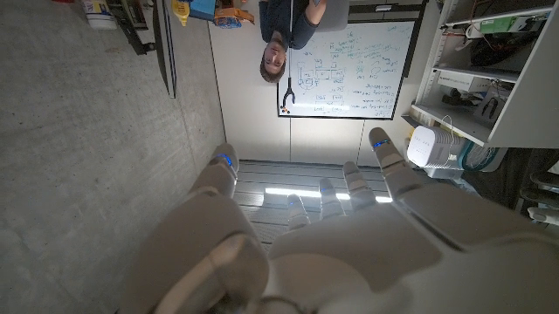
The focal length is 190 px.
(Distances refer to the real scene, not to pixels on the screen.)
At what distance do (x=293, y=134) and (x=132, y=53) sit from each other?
1.639 metres

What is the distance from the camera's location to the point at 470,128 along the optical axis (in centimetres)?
130.7

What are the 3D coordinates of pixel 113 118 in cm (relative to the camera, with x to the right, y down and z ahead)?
(-96.4, -25.7, 111.4)

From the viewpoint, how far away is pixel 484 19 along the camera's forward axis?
1.231 m

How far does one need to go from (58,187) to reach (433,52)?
263.1cm

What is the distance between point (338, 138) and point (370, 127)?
364mm

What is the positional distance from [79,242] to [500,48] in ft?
9.189

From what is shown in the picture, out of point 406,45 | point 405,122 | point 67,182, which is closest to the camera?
point 67,182

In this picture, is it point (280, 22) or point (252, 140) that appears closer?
point (280, 22)

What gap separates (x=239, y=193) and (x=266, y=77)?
1154 millimetres

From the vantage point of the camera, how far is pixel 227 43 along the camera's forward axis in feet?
6.812

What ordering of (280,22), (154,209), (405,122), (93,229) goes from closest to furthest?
(93,229), (280,22), (154,209), (405,122)

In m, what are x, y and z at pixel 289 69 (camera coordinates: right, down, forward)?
(0.088, -0.863, 1.866)

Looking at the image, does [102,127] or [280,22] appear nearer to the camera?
[102,127]

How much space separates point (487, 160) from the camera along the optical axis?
1.464 meters

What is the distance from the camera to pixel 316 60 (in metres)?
1.792

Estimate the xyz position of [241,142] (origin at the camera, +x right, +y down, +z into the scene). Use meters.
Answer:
(-0.521, -0.296, 2.588)

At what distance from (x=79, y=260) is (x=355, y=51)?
228.0cm

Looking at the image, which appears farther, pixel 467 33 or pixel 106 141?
pixel 467 33

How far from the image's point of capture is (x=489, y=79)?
1.342m

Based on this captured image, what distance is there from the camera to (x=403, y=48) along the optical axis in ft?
5.358

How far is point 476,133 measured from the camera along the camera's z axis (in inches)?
48.52

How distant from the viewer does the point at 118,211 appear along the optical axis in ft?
3.844
